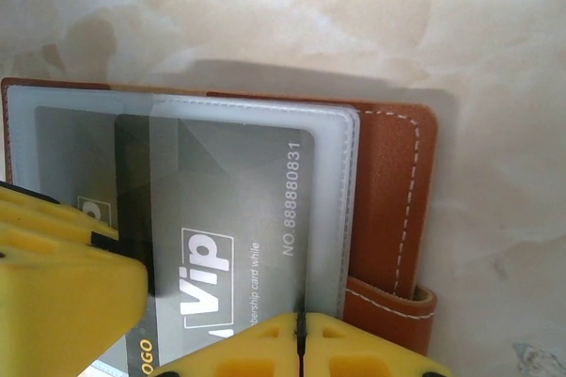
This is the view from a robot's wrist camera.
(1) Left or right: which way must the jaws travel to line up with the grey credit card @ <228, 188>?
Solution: Left.
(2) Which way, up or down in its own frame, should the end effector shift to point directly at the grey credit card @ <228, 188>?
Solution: Up.
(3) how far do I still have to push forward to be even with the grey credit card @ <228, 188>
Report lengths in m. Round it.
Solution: 0.01 meters.
